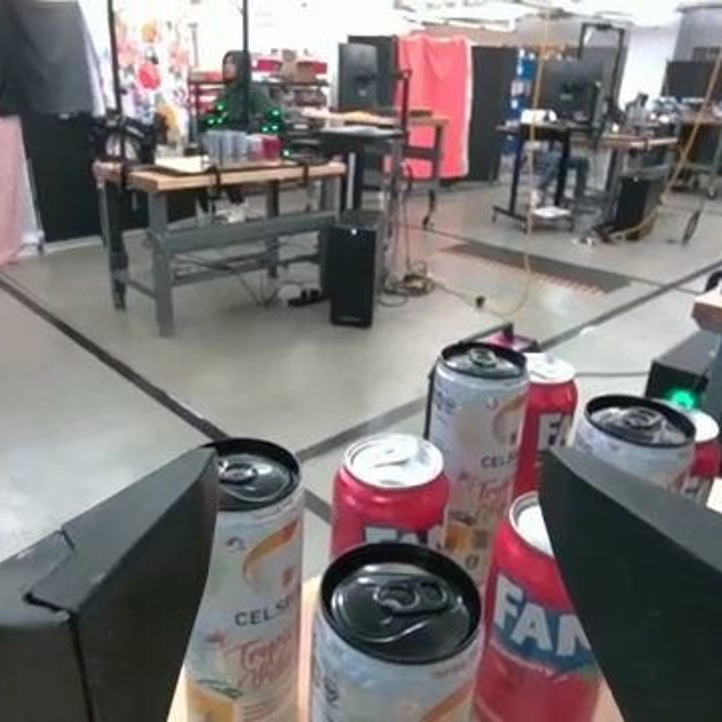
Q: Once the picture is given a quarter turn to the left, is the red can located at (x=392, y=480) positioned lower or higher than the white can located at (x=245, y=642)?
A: higher
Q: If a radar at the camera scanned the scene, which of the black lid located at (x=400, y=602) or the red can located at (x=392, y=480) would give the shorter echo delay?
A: the black lid
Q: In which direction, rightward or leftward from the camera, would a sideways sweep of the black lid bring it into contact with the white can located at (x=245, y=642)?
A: leftward
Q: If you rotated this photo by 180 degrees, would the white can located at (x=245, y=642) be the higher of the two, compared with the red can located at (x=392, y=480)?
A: yes
